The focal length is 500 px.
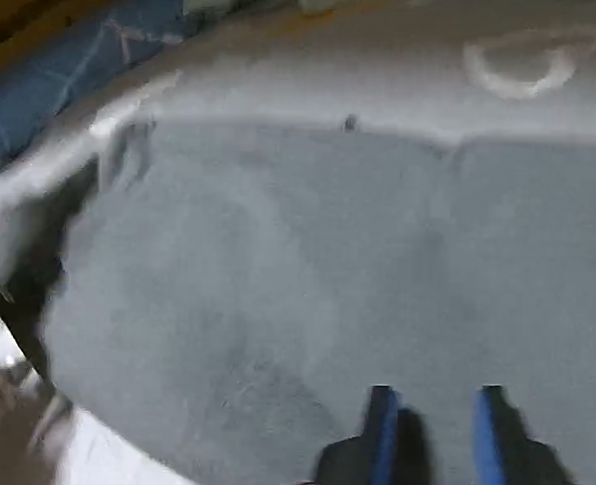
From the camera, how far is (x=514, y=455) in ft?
0.270

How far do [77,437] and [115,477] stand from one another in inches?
1.23

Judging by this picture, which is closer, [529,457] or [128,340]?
[529,457]

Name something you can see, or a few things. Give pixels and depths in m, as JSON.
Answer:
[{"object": "small grey fleece garment", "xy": [518, 277], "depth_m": 0.151}]

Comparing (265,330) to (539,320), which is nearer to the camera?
(539,320)

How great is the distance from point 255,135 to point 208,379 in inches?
6.46

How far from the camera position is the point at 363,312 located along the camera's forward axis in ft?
0.545

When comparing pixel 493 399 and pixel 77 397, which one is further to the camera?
pixel 77 397

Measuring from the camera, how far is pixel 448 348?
14.2 centimetres

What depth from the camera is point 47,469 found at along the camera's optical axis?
173mm

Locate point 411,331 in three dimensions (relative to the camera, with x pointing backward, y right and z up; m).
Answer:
(-0.153, 0.035, -0.028)

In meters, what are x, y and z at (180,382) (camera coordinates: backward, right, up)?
(-0.175, -0.045, -0.049)

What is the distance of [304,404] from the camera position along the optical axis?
148mm

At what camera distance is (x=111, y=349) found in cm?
20.5

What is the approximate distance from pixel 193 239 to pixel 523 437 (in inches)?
7.17

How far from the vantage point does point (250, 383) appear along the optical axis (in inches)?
6.37

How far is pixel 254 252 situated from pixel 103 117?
408 mm

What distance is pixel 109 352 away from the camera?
0.204 meters
